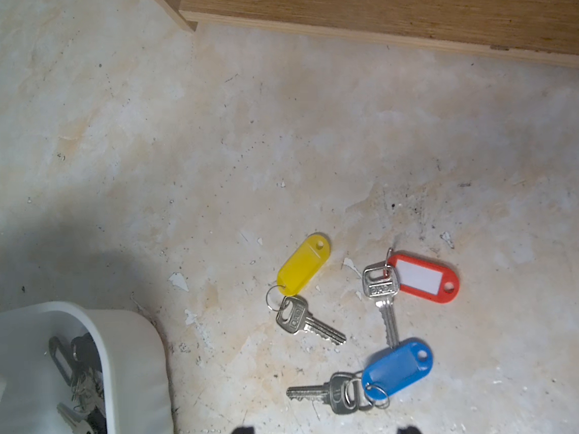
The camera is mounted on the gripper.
1. If y increases upward from the bottom of the image, is the y of the yellow-tagged key at (308, 258) minus the y of the blue-tagged key at (403, 366) negative or positive?
A. negative
B. positive
B
2. To set a block down between the yellow-tagged key at (308, 258) and the blue-tagged key at (403, 366) in the image, which side of the yellow-tagged key at (308, 258) should it go on, right or left?
A. right
B. left
A
3. Which way would a fan aimed from the blue-tagged key at (403, 366) at the yellow-tagged key at (308, 258) push the air, left or right as seen by the camera?
A. left
B. right
A
